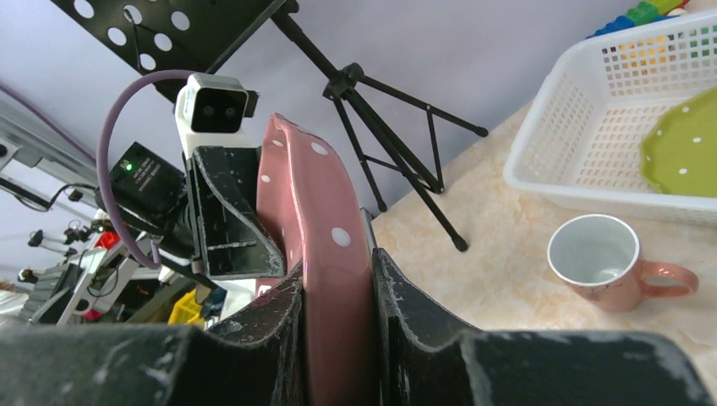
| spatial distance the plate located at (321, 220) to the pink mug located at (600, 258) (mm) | 426 |
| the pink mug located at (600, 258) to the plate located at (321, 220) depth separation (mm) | 307 |
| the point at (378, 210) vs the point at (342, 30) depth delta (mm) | 203 |
